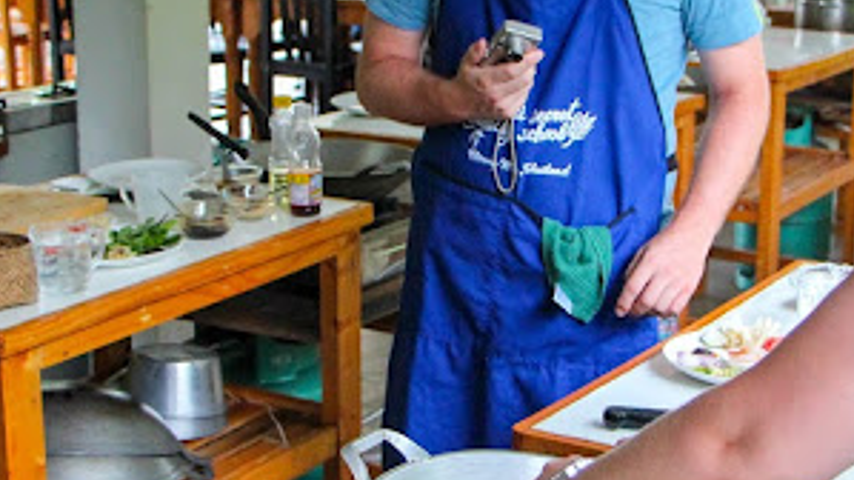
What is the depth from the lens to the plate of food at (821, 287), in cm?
288.7
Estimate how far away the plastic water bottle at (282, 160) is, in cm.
311.1
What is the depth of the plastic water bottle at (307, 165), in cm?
296.1
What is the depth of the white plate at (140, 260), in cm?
263.5
